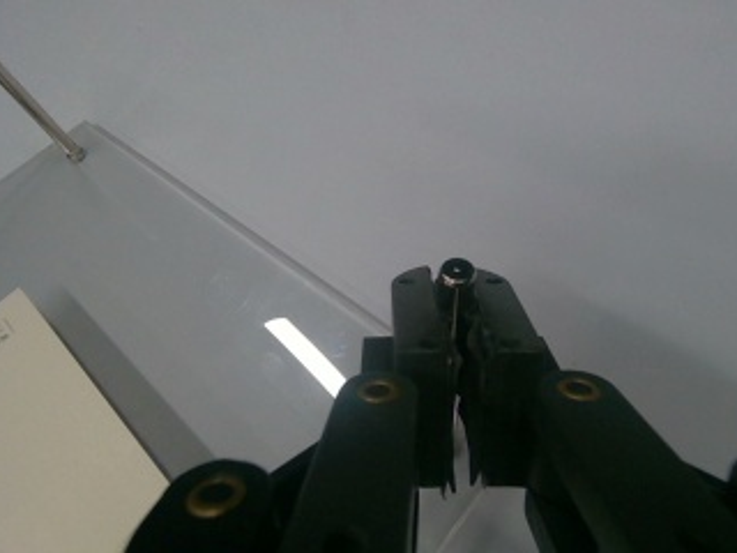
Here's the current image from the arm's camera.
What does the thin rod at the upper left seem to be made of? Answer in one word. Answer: Metal
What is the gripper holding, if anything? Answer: The gripper is holding a small, dark, shiny object with a round end between its jaws.
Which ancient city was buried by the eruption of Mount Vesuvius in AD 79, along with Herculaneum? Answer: Pompeii was buried by the eruption along with Herculaneum.
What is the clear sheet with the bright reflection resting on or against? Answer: The clear sheet is on a plain pale grey surface.
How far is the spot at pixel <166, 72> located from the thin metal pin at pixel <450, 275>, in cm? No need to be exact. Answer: 21 cm
